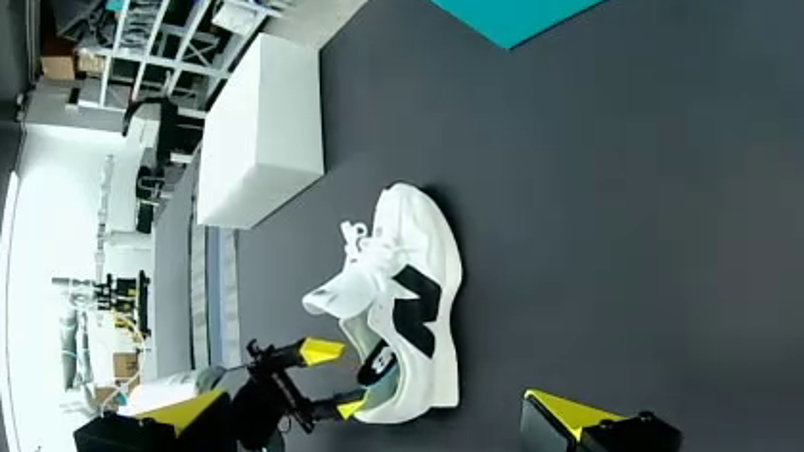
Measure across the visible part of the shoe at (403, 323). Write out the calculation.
True span ≈ 24.2 cm
Edges: (358, 224), (441, 407)
Span in the image = √((441 − 358)² + (407 − 224)²) = 201 px
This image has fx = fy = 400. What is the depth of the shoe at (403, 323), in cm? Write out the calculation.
Depth = focal length × true span / span in the image = 400 × 24.2 / 201 = 48.2 cm
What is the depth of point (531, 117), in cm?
40.6
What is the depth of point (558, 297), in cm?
37.4
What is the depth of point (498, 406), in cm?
41.5
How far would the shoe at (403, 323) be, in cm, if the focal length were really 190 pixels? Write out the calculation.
Depth = focal length × true span / span in the image = 190 × 24.2 / 201 = 22.9 cm
